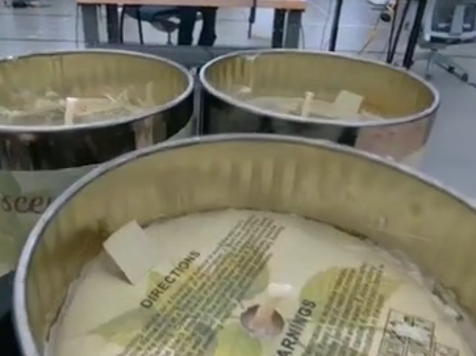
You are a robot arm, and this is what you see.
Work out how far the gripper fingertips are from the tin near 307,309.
3.1 centimetres

